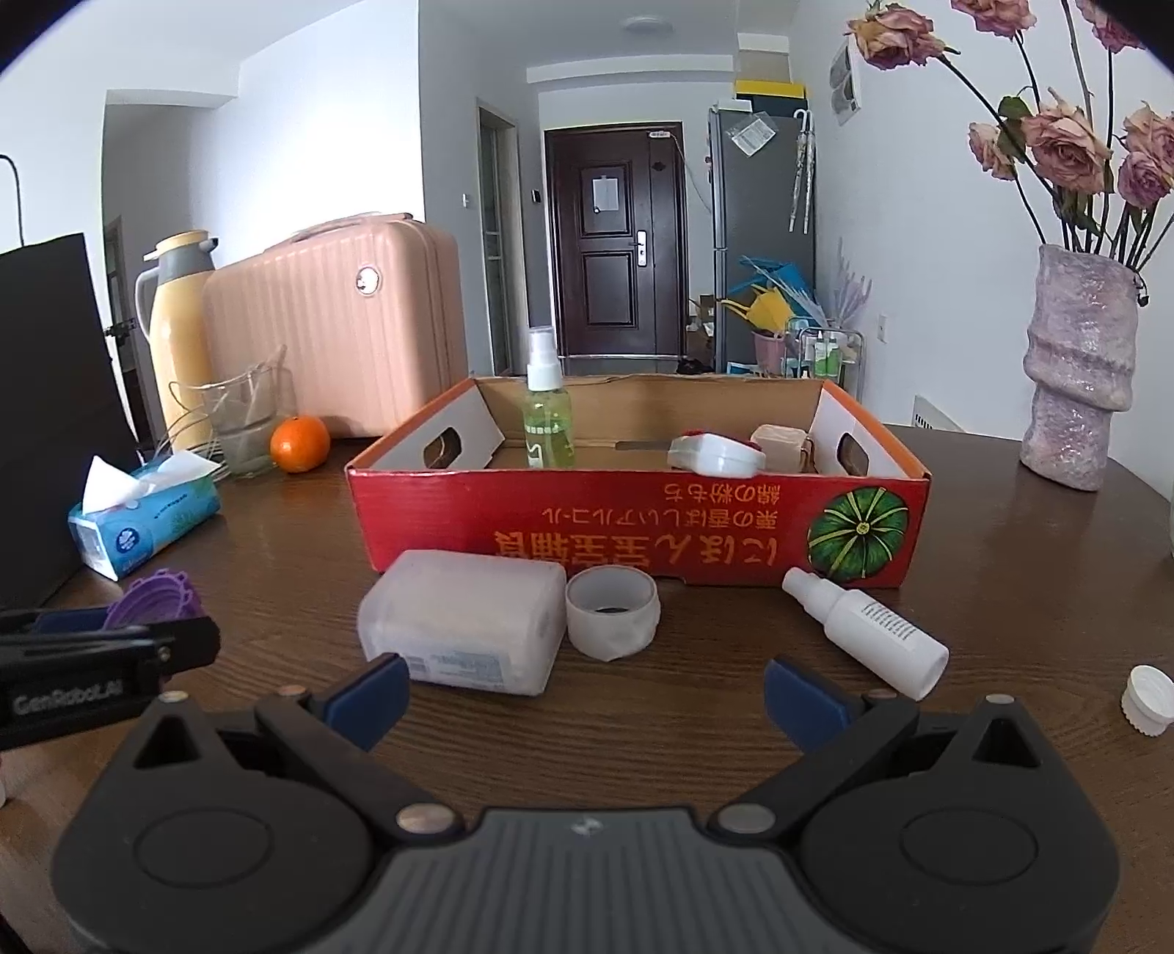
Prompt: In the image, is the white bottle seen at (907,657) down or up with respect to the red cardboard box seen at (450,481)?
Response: Down.

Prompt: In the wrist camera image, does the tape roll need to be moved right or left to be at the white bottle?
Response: Right.

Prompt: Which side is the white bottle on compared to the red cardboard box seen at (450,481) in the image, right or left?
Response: Right.

